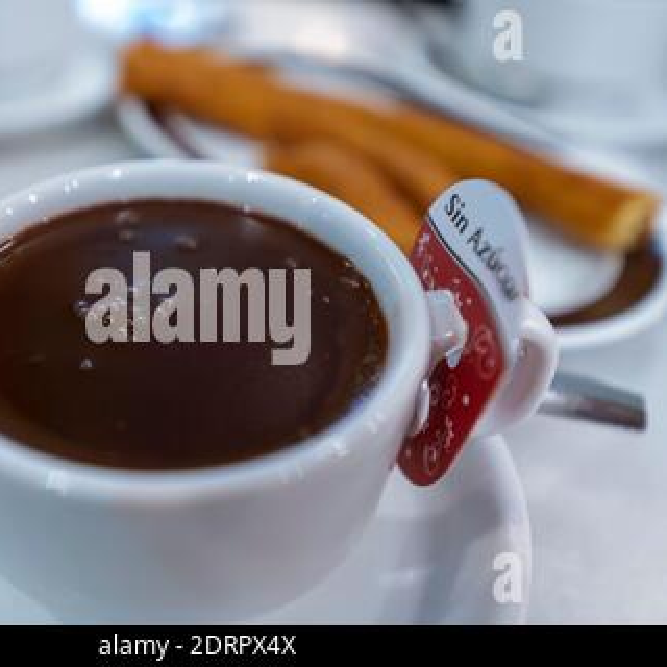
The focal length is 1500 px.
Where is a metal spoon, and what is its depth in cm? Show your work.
Location: (595, 403)
Opposite edges: (547, 392), (647, 415)
Apparent size = √((647 - 547)² + (415 - 392)²) = 103 px
Actual size ≈ 2.3 cm
Depth = focal length · actual size / apparent size = 1500 · 2.3 / 103 = 33.5 cm
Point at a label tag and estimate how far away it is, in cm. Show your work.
Location: (486, 305)
Opposite edges: (438, 478), (488, 182)
Apparent size = √((488 - 438)² + (478 - 182)²) = 300 px
Actual size ≈ 5.4 cm
Depth = focal length · actual size / apparent size = 1500 · 5.4 / 300 = 27.0 cm
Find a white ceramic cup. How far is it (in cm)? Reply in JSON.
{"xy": [182, 511], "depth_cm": 24.7}
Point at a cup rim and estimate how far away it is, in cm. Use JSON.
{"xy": [153, 482], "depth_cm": 24.6}
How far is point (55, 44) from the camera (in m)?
0.462
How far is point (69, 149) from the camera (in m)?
0.455
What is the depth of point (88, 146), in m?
0.457
